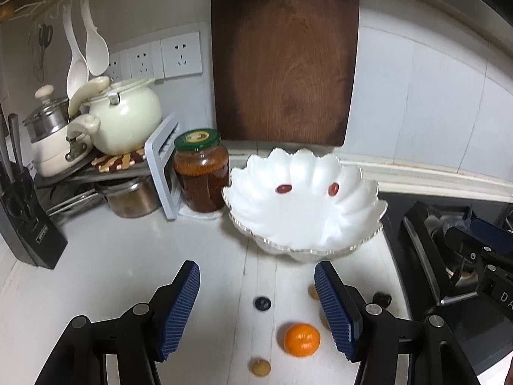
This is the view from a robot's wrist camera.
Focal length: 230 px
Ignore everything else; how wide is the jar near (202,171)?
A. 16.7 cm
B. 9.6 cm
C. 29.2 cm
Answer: B.
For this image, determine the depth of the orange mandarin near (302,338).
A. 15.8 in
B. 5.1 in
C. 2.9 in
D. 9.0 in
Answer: D.
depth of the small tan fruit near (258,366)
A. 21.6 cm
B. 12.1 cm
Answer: A.
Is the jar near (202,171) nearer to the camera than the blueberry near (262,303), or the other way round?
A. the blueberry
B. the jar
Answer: A.
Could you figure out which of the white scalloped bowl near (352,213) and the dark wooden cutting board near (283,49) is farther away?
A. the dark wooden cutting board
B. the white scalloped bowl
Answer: B.
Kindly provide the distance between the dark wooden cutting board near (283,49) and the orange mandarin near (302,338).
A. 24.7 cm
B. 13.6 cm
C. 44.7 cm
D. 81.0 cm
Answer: C.
